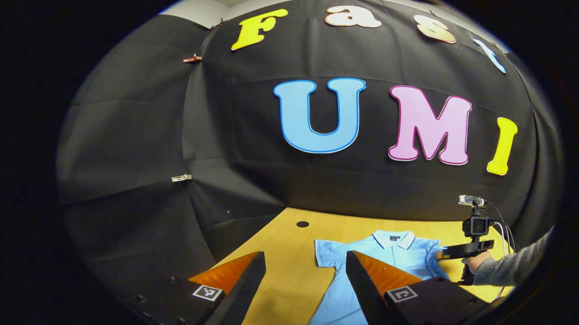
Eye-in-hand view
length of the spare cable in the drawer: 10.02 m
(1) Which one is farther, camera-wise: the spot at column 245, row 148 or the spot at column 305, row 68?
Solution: the spot at column 245, row 148
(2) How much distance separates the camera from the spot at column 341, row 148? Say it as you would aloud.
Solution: five hundred eighty-three millimetres
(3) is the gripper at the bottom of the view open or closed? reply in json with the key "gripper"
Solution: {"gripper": "open"}
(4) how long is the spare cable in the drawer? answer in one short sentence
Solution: the spare cable is 10.02 m long.
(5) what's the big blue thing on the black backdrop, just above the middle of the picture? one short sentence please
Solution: it's a big blue letter u.
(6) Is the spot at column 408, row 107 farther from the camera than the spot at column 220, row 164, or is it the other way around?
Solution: the spot at column 220, row 164
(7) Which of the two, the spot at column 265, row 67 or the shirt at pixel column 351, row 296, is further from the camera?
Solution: the spot at column 265, row 67
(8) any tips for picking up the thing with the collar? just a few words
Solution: grip the fabric gently, avoid snagging
